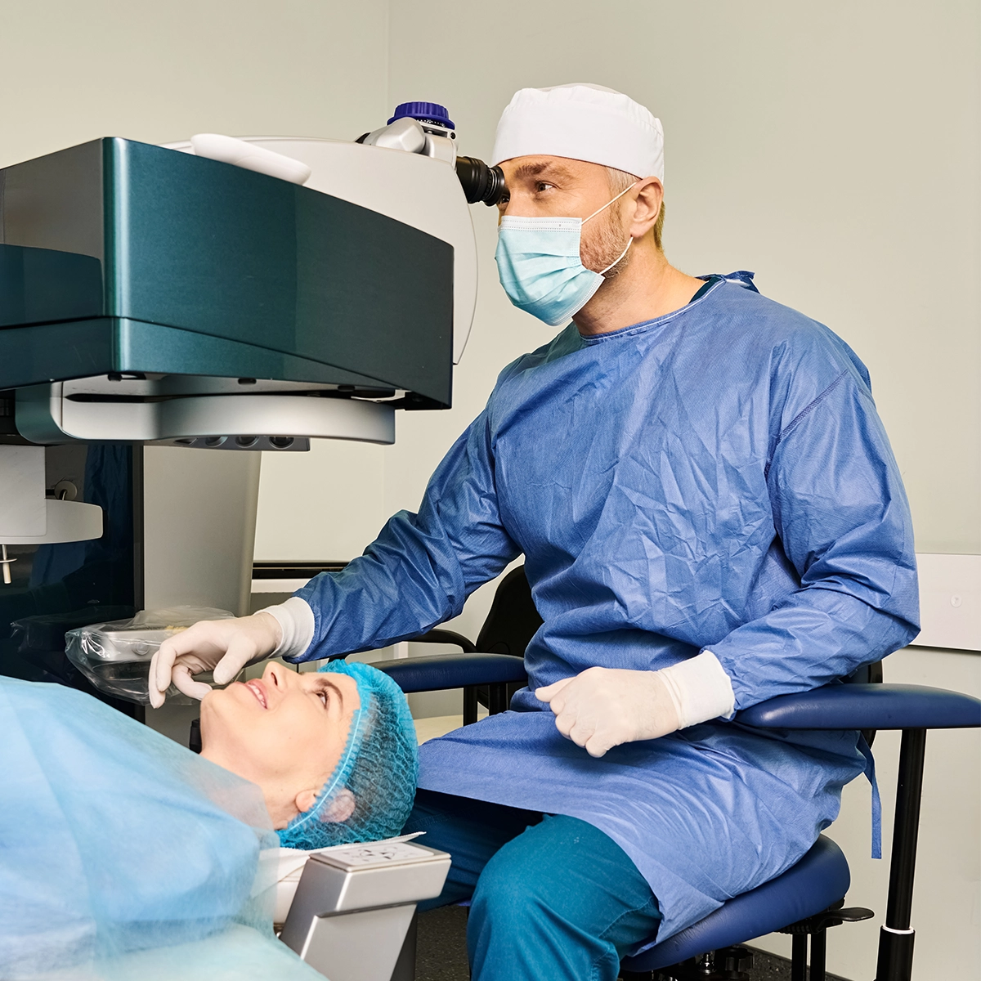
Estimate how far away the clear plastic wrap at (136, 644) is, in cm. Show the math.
Opposite edges: (69, 660), (233, 615)
Physical span ≈ 21.2 cm
Span in the image = √((233 - 69)² + (660 - 615)²) = 170 px
Focal length ≈ 1030 px
Distance from the camera = focal length · physical span / span in the image = 1030 · 21.2 / 170 = 128.4 cm
